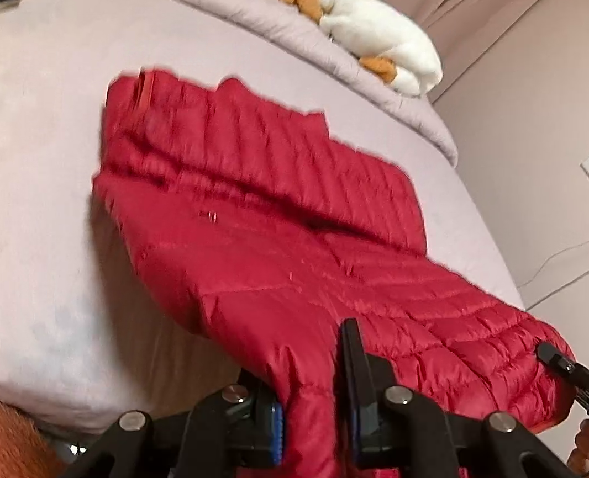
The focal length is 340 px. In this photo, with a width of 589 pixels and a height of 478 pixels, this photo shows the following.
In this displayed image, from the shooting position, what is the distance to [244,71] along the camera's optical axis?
57.7 centimetres

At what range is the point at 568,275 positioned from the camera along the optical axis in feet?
2.95

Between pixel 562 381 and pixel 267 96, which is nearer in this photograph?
pixel 562 381

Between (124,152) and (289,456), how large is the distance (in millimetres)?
243

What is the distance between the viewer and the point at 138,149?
24.0cm

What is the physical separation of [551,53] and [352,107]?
1.23 m

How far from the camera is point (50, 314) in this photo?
0.18m

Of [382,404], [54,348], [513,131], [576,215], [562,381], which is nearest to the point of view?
[382,404]

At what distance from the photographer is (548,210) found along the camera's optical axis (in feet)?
3.37

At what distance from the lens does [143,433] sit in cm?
6.3

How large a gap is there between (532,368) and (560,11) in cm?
190.6

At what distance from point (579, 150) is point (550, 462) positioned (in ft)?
4.67

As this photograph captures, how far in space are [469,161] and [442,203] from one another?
2.873ft

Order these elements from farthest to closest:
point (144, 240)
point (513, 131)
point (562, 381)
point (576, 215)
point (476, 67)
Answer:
point (476, 67)
point (513, 131)
point (576, 215)
point (562, 381)
point (144, 240)

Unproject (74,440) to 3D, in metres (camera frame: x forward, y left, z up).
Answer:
(0.162, 0.152, -0.133)

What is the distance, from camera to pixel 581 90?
93.9cm

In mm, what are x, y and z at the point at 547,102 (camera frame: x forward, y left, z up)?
(1091, -1095, 614)

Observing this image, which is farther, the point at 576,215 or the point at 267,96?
the point at 576,215

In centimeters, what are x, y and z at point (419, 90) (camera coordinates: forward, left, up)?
(104.6, -42.7, 52.1)

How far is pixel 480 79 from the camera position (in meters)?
1.44

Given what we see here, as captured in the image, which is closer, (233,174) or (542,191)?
(233,174)

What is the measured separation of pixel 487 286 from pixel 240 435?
70.5 centimetres

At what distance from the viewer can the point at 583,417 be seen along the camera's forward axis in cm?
68.2
